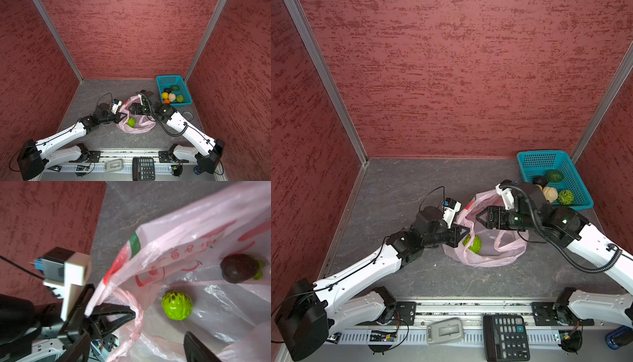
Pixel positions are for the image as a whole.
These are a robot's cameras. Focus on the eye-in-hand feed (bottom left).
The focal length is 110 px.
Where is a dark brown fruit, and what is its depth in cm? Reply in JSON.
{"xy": [239, 268], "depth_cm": 21.6}
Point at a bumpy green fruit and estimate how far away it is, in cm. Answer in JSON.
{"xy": [177, 307], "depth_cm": 25.7}
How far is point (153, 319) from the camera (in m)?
0.359
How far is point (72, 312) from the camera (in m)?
0.163
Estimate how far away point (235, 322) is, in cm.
24.3
